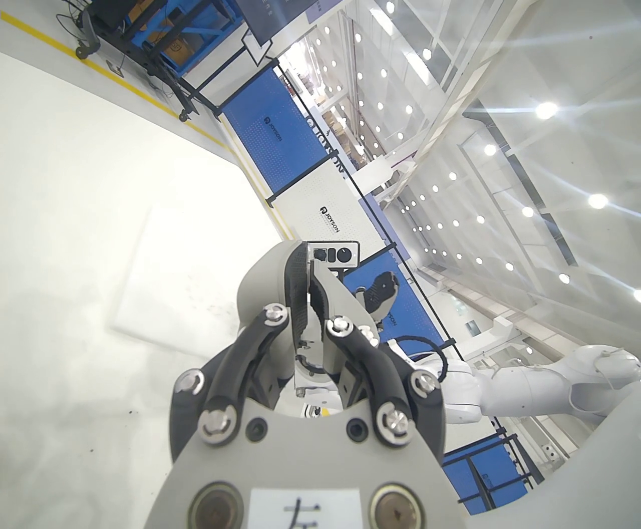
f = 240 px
Q1. Depth reading at the spot at (x=249, y=55)? (Unit: cm) Digits only.
A1. 272

Q2. Depth reading at the spot at (x=55, y=385)? (Unit: cm) Digits only.
A2. 15

Q3. Depth reading at the spot at (x=497, y=243)? (Unit: cm) Digits only.
A3. 574

